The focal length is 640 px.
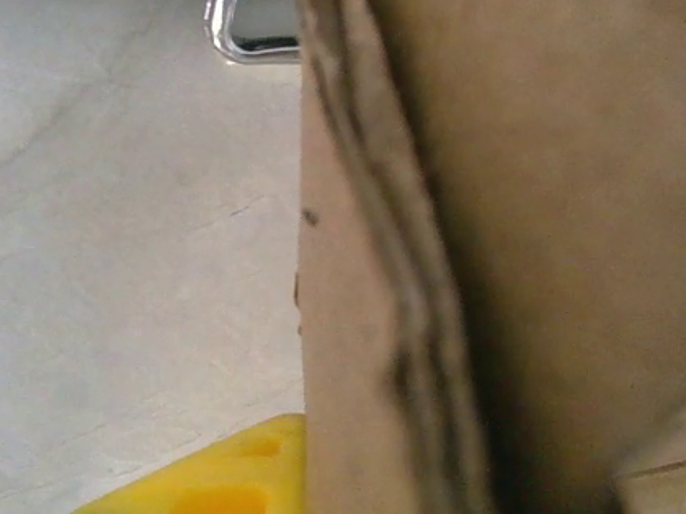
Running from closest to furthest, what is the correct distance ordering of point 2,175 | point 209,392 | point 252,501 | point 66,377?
point 252,501
point 2,175
point 66,377
point 209,392

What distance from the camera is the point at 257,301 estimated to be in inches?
10.77

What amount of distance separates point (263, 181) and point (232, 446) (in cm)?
19.4

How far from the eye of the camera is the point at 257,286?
0.272 m

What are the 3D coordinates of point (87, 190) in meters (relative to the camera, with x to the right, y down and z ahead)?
(-0.097, -0.025, 0.239)

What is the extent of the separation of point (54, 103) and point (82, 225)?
4.7 cm

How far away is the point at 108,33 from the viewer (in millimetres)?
232

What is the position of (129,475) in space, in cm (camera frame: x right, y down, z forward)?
(-8.7, 8.9, 26.5)

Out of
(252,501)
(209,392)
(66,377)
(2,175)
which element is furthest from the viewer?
(209,392)

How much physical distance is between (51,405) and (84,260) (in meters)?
0.058

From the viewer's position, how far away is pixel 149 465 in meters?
0.268

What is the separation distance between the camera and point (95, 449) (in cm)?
25.8

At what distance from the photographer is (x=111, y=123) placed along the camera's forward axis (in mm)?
238

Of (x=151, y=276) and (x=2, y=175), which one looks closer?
(x=2, y=175)

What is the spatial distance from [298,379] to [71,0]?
0.589 feet

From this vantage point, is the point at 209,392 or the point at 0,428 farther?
the point at 209,392

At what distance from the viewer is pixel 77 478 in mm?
257

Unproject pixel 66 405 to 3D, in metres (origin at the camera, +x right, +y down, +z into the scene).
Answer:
(-0.108, 0.058, 0.250)

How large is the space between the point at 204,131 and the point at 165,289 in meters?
0.066

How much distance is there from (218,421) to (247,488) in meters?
0.213

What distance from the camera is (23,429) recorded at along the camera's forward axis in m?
0.245

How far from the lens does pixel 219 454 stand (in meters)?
0.078

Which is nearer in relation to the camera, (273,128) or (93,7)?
(93,7)
